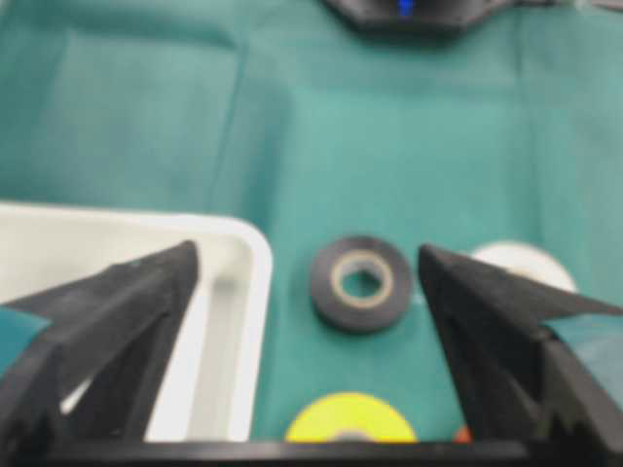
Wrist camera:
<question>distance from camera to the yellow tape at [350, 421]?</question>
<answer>34.9 centimetres</answer>
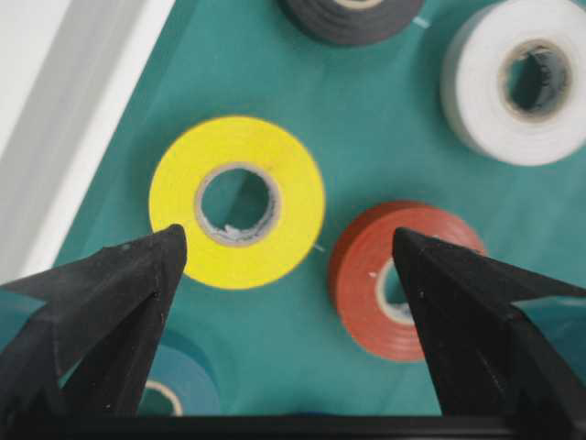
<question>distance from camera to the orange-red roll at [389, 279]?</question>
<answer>28.5 centimetres</answer>
